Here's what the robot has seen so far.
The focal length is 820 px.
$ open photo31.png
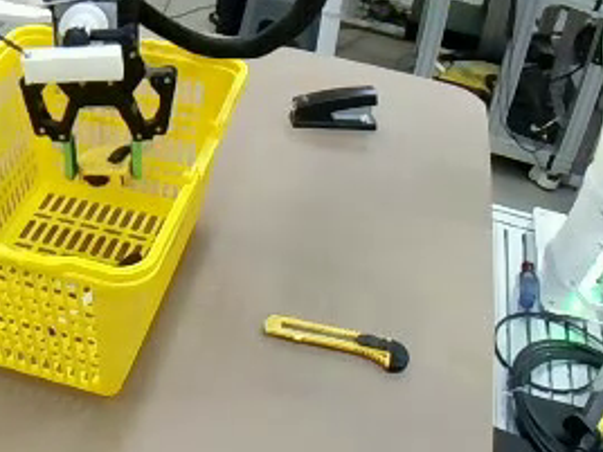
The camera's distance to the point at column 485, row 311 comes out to 88 cm.
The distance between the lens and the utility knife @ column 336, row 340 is 79 cm.
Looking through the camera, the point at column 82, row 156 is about 87 cm away.
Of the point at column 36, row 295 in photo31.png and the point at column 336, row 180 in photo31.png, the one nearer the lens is the point at column 36, row 295 in photo31.png.
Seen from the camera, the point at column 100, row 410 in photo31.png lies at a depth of 69 cm.
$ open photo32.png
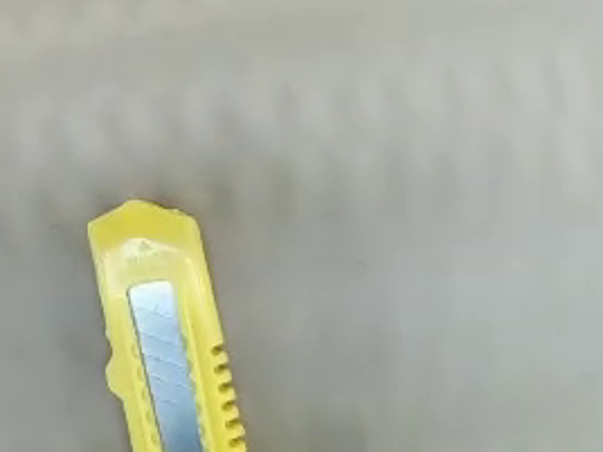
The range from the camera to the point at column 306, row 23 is 17 cm.
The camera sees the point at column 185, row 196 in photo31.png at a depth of 64 cm.
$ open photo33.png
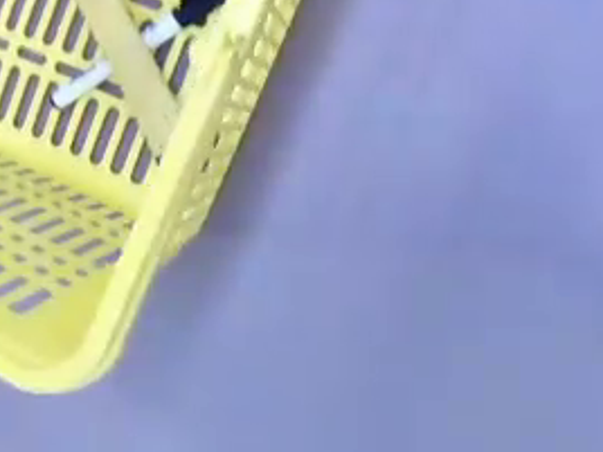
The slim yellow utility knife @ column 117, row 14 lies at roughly 43 cm from the camera.
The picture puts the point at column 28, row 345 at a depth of 28 cm.
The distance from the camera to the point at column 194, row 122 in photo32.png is 17 cm.
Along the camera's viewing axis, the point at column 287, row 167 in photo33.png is 44 cm out.
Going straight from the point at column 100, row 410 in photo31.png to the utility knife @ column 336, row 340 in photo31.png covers 24 cm.
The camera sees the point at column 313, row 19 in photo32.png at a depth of 17 cm.
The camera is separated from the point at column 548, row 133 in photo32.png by 18 cm.
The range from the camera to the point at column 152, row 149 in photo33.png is 44 cm.
